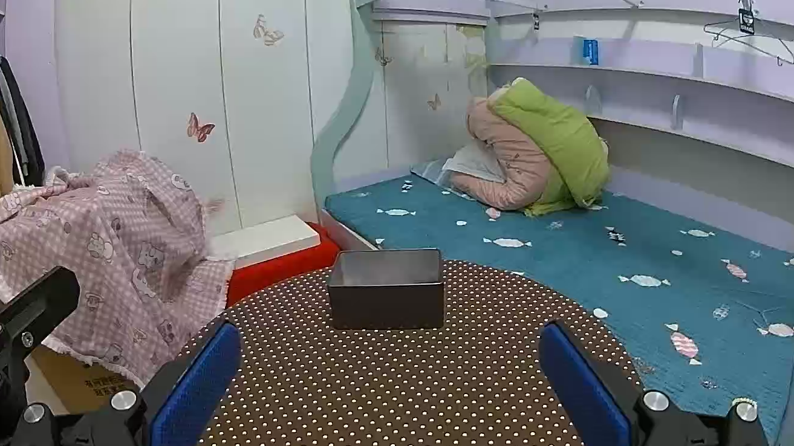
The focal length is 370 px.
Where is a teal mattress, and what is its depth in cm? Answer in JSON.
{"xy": [699, 303], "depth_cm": 77.4}
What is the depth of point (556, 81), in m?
1.736
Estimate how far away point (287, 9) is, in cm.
145.4
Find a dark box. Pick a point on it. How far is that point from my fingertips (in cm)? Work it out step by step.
Where the fingertips would meet: pixel (392, 321), depth ≈ 12.9 cm
Dark box: pixel (377, 289), depth ≈ 44.4 cm
Forward = object depth - fingertip depth = 44.4 - 12.9 = 31.5 cm
Right of the fingertips ≈ -1.5 cm
Down from the fingertips ≈ 4.9 cm
Total distance = √(forward² + right² + down²) = √(31.5² + (-1.5)² + 4.9²) = 31.9 cm
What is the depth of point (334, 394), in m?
0.368
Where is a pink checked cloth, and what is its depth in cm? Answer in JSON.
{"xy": [125, 224], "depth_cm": 80.0}
